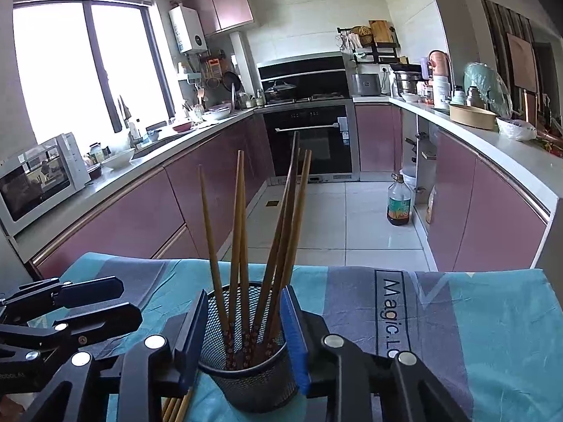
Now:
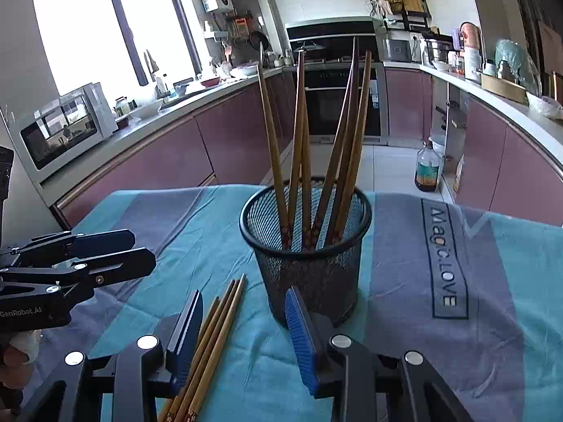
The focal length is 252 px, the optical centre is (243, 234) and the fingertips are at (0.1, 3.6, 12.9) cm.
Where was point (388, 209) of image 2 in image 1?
[340, 286]
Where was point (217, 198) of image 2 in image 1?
[178, 274]
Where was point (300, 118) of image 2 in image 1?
[239, 207]
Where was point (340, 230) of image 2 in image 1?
[273, 338]
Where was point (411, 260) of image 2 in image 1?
[358, 339]
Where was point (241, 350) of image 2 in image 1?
out of view
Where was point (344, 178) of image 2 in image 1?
[278, 287]
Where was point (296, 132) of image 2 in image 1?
[236, 223]
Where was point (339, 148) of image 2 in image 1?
[274, 255]
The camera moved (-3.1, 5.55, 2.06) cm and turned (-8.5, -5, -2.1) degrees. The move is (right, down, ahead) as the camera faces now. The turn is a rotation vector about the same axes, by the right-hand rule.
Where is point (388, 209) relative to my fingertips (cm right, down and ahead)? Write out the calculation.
Same point in image 1: (340, 286)
Lens distortion: too large to triangulate
Depth by eye ≈ 26.6 cm
Right of the camera ≈ 17.6 cm
Down from the camera ≈ -3.0 cm
Offset = (right, down, depth) - fingertips = (17.6, -3.0, 26.6) - (0.1, 3.6, 12.9) = (17.5, -6.6, 13.7) cm
Between the fingers? no
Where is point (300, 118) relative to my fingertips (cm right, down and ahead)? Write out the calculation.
Same point in image 1: (239, 207)
Lens distortion: too large to triangulate
Depth by eye ≈ 18.0 cm
Right of the camera ≈ 4.6 cm
Down from the camera ≈ -9.1 cm
Offset = (right, down, depth) - fingertips = (4.6, -9.1, 18.0) - (0.1, 3.6, 12.9) = (4.5, -12.7, 5.1) cm
Between the fingers? no
